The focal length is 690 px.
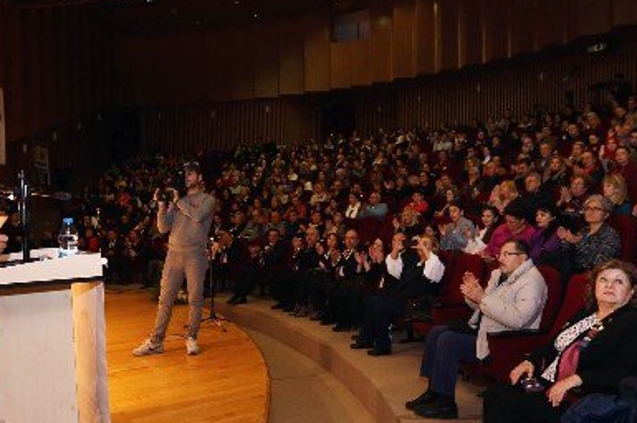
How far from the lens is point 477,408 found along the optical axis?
120 inches

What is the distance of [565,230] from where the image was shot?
379 centimetres

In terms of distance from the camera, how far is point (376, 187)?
310 inches

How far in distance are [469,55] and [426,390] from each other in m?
8.75

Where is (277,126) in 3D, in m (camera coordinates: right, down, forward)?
(-0.85, -1.77, 14.75)

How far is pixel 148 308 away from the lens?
21.4 ft

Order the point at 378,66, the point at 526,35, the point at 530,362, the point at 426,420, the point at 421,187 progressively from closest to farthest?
the point at 530,362 → the point at 426,420 → the point at 421,187 → the point at 526,35 → the point at 378,66

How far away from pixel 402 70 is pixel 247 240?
5480 mm

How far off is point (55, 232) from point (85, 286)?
35.6 ft

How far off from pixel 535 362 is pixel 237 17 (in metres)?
12.5

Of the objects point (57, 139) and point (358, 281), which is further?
point (57, 139)

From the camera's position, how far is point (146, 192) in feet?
38.8

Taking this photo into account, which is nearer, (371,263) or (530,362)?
(530,362)

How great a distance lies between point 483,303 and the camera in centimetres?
290

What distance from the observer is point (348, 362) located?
425cm

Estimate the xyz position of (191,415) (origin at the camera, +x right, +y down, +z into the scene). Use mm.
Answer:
(-529, 851, 2837)

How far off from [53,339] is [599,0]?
350 inches

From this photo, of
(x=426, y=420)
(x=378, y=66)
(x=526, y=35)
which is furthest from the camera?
(x=378, y=66)

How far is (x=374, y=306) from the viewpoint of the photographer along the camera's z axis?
14.4 feet

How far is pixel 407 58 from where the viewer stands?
12.0 metres

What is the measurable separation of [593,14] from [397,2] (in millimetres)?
3899

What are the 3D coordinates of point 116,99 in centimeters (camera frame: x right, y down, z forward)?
(-428, -235, 1518)

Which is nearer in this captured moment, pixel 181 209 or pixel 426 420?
pixel 426 420
